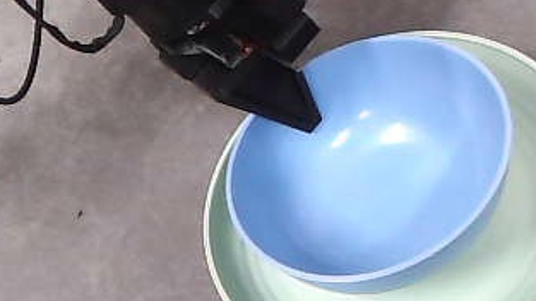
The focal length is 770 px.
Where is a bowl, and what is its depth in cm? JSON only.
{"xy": [357, 206], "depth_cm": 41.4}
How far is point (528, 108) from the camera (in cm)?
39.8
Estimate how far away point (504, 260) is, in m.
0.38
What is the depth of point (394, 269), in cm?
33.3
